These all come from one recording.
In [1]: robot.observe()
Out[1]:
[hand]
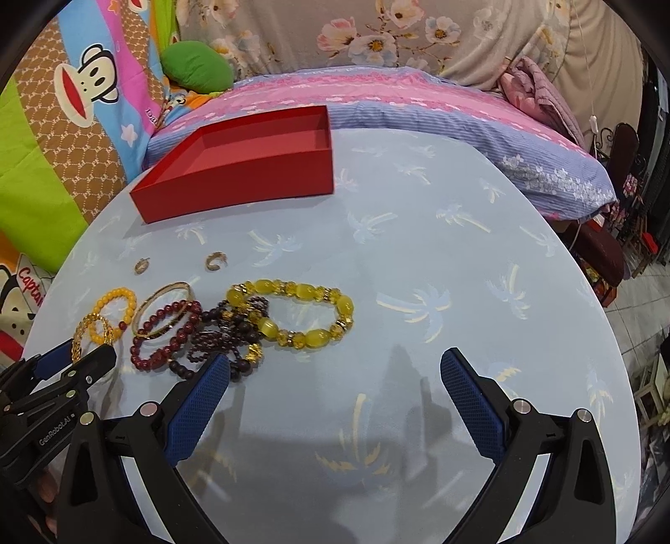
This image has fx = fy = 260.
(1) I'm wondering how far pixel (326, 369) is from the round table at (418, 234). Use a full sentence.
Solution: The 3D distance between the round table at (418, 234) and pixel (326, 369) comes to 5.3 inches.
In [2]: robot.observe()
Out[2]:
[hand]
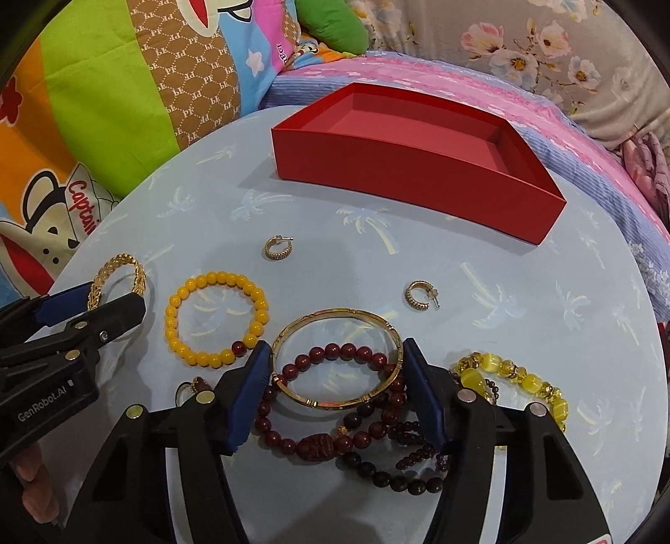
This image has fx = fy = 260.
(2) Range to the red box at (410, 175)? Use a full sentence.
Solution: The image puts the red box at (410, 175) at a depth of 6.8 inches.
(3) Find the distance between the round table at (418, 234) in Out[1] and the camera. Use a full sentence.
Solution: In camera coordinates, the round table at (418, 234) in Out[1] has a depth of 8.3 inches.
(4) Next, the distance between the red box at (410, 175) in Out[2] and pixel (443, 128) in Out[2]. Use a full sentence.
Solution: The direct distance between the red box at (410, 175) in Out[2] and pixel (443, 128) in Out[2] works out to 9.1 inches.
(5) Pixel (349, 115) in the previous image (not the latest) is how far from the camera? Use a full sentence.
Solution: The image puts pixel (349, 115) in the previous image (not the latest) at a depth of 16.5 inches.
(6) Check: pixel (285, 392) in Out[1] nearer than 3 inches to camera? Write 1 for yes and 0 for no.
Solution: 0
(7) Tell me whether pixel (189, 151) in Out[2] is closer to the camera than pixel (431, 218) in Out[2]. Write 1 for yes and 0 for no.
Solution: 0
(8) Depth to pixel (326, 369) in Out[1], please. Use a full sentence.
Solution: Relative to the camera, pixel (326, 369) in Out[1] sits at a depth of 5.6 inches.
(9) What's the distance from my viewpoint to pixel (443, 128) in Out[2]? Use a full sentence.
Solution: Pixel (443, 128) in Out[2] appears at a camera distance of 12.3 inches.
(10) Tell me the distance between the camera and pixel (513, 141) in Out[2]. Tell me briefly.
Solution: The depth at pixel (513, 141) in Out[2] is 9.2 inches.
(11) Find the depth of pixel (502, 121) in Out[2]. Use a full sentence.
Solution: As far as I can tell, pixel (502, 121) in Out[2] is 10.5 inches from the camera.
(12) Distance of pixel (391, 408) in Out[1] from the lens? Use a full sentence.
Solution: Seen from the camera, pixel (391, 408) in Out[1] lies at a depth of 4.9 inches.
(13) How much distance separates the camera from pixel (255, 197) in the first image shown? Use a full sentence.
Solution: In camera coordinates, pixel (255, 197) in the first image shown has a depth of 9.8 inches.
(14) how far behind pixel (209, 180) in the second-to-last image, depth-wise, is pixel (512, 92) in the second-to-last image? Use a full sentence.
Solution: The depth gap between pixel (209, 180) in the second-to-last image and the farther pixel (512, 92) in the second-to-last image is 18.4 inches.
